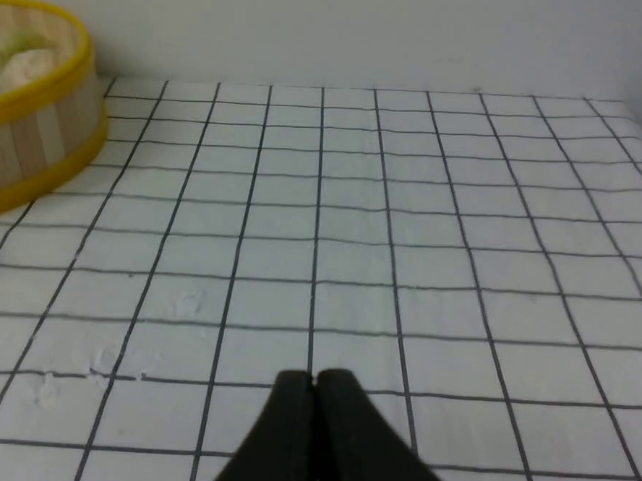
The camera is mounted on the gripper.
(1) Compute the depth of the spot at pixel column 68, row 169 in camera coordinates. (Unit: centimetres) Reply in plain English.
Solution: The camera sees the spot at pixel column 68, row 169 at a depth of 44.9 centimetres.
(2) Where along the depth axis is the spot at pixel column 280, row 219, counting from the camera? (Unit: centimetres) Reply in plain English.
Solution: The spot at pixel column 280, row 219 lies at roughly 42.6 centimetres from the camera.
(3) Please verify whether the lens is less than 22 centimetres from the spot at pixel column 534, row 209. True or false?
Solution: false
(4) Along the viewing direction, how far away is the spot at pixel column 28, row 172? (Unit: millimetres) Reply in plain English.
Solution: The spot at pixel column 28, row 172 lies at roughly 419 millimetres from the camera.
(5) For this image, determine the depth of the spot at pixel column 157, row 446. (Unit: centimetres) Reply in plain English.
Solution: The depth of the spot at pixel column 157, row 446 is 27.9 centimetres.
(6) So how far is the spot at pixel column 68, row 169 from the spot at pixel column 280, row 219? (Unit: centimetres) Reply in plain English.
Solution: Straight-line distance, the spot at pixel column 68, row 169 to the spot at pixel column 280, row 219: 15.4 centimetres.
